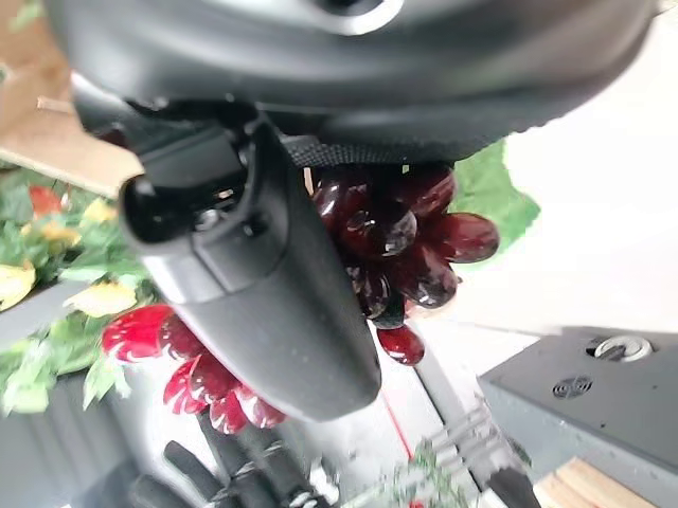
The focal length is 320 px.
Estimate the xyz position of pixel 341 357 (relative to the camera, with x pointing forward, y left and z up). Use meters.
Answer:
(0.084, -0.001, -0.025)

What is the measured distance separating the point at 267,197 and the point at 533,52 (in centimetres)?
4.3

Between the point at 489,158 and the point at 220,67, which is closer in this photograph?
the point at 220,67

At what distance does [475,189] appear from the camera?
0.24 meters

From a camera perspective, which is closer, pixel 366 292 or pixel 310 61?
pixel 310 61

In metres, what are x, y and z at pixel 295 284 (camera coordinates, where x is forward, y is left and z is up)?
(0.063, 0.009, -0.004)

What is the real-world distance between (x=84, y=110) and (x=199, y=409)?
0.10 meters

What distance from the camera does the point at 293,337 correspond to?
0.07m

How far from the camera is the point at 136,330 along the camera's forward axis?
119mm

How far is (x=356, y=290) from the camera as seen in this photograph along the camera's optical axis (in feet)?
0.35

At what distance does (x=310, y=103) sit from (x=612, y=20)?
0.143 feet

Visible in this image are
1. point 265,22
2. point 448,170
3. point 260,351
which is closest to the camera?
point 265,22

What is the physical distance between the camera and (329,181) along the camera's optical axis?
100 millimetres

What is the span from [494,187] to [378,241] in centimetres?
18.6

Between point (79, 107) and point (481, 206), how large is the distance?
243mm

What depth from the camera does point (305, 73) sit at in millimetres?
43

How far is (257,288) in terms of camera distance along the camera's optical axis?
0.06 meters

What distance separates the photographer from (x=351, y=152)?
0.07 m

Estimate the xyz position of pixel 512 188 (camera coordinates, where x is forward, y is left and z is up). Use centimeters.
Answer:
(24.4, -13.1, 5.6)

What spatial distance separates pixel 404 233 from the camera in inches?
3.81

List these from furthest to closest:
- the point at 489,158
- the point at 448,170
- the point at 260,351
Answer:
the point at 489,158
the point at 448,170
the point at 260,351

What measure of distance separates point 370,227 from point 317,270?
34 millimetres
